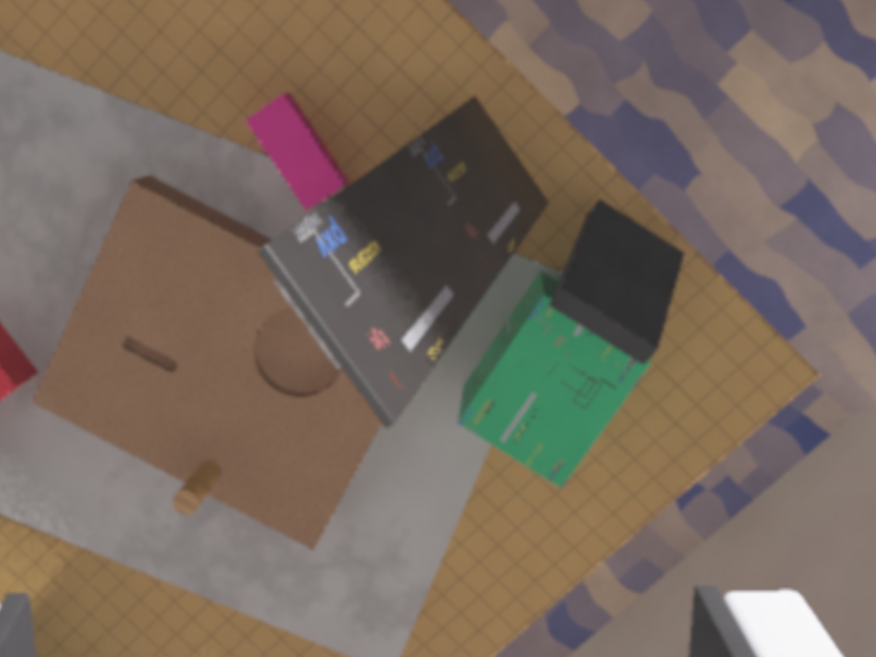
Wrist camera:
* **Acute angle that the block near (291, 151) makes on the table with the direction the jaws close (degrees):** 57
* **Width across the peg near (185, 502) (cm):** 1.3
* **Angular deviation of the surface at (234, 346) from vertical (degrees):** 90
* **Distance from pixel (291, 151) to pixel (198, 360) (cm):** 11.7
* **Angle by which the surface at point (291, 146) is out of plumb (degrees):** 90
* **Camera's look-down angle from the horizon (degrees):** 76
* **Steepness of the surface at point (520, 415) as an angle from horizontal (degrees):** 0
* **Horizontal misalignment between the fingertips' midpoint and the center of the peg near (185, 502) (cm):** 20.4
